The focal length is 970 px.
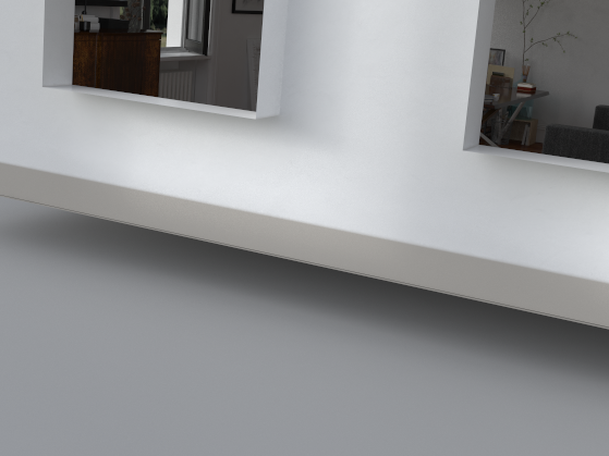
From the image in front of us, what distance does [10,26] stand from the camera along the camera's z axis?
6799 mm

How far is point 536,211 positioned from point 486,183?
12.6 inches

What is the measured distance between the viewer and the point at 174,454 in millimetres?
4334

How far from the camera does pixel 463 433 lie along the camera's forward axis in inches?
188

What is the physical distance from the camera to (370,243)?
5838mm

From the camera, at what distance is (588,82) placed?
11730mm

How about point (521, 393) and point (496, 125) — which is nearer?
point (521, 393)

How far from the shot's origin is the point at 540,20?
38.9ft

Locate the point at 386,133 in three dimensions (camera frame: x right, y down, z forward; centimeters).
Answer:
(48, -56, 566)

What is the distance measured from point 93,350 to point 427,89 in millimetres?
2387

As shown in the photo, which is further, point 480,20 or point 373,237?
point 373,237

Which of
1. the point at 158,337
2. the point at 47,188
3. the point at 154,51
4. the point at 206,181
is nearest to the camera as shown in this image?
the point at 158,337

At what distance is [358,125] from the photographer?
573 centimetres

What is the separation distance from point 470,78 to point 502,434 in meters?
1.94

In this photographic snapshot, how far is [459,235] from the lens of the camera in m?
5.57

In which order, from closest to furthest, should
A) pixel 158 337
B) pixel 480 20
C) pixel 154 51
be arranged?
1. pixel 480 20
2. pixel 158 337
3. pixel 154 51

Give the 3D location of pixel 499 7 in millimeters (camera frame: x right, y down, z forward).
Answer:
(2463, -2792, 12047)

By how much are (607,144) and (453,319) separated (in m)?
2.86

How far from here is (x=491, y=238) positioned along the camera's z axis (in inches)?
216

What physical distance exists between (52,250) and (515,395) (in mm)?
3659

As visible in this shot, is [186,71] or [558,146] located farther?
[186,71]

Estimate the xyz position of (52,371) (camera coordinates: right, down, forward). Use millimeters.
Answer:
(-1311, 747, 5093)

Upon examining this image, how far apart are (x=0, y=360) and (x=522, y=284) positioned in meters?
2.88
